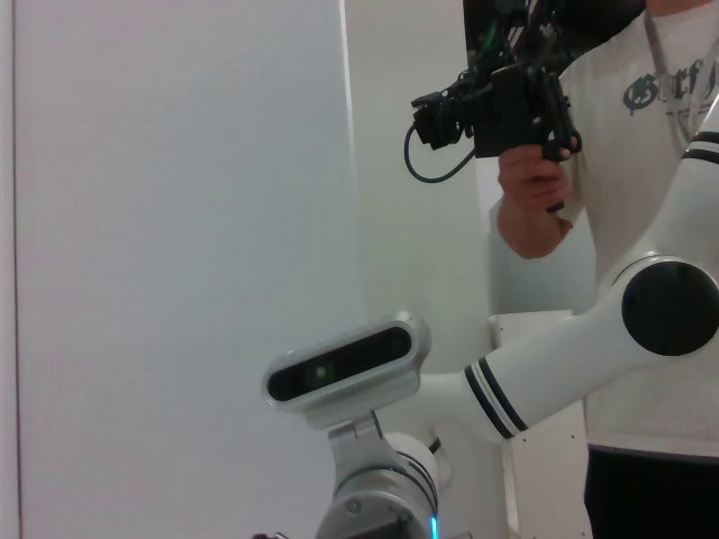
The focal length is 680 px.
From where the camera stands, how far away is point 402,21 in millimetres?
1951

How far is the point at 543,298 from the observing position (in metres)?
2.33

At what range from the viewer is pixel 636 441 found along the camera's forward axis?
37.99 inches

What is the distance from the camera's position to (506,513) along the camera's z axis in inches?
70.13

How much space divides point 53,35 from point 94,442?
1.546 feet

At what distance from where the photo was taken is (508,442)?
1764 millimetres

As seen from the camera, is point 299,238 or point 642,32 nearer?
point 299,238

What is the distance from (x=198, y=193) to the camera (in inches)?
31.35

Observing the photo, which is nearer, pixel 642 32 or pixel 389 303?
pixel 642 32

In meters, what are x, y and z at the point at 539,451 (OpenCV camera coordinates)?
(0.470, 0.450, 1.727)

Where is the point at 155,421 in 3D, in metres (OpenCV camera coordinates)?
(-0.220, 0.167, 0.770)

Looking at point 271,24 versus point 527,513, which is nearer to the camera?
point 271,24

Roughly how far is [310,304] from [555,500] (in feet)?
3.90

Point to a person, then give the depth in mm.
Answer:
(663,134), 918 mm

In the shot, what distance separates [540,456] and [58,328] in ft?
4.28

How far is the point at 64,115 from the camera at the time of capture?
799 mm

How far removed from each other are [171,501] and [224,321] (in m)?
0.20

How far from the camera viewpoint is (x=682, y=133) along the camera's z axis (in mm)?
899
